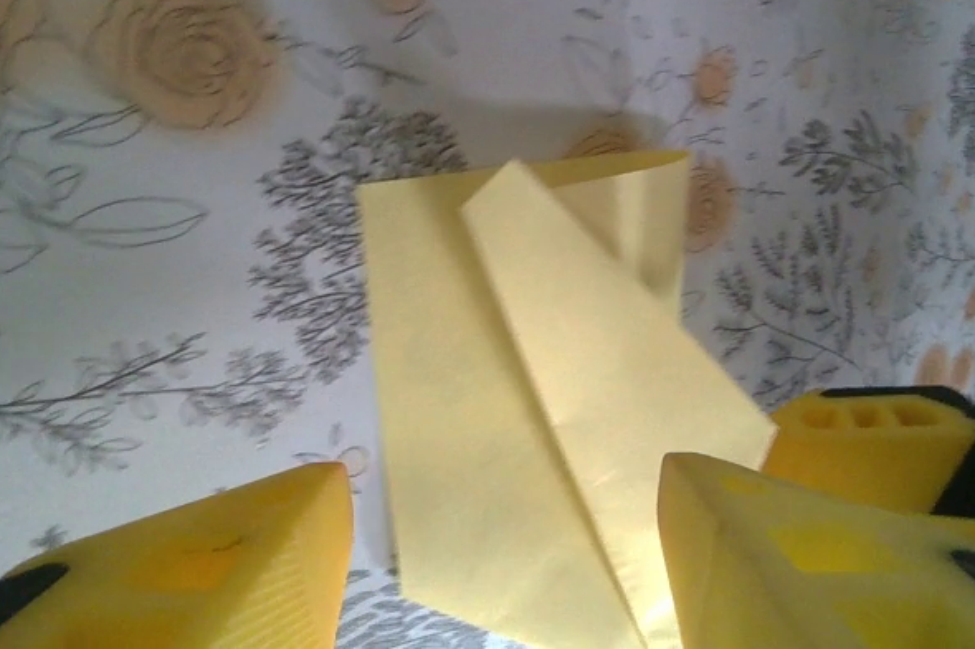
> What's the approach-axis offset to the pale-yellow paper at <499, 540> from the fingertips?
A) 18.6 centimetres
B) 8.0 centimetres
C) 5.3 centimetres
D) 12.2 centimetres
C)
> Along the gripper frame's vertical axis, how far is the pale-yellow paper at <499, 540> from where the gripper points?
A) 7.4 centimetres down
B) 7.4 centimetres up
A)
